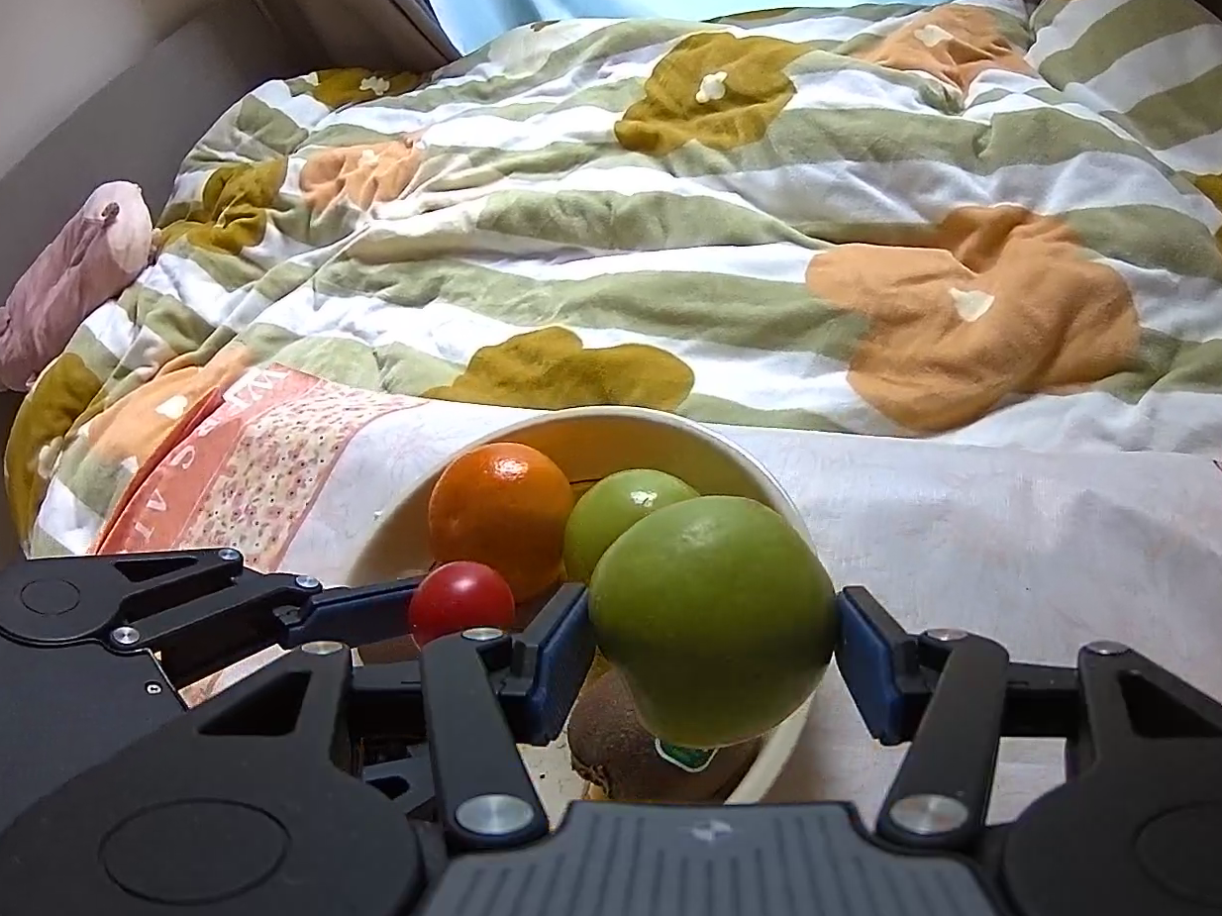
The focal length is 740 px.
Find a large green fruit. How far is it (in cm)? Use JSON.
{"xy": [711, 605], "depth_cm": 12.0}
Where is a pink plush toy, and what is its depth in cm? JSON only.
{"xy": [101, 253], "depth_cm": 85.7}
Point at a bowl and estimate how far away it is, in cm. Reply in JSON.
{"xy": [590, 445], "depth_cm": 30.6}
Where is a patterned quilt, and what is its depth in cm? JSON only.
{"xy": [1064, 221], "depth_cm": 59.3}
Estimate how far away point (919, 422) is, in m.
0.53
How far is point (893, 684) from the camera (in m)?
0.10
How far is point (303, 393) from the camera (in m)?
0.48
